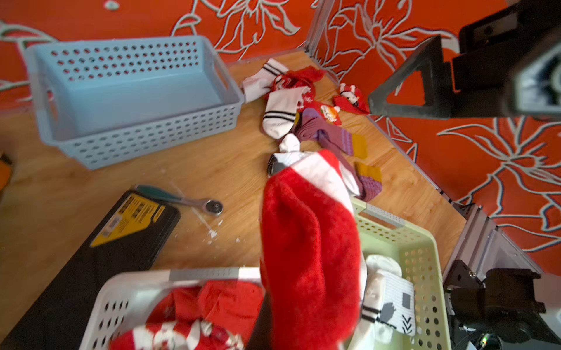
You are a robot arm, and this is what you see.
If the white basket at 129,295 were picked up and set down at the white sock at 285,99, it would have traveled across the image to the right.
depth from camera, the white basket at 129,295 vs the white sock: closer
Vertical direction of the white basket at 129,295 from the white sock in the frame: down
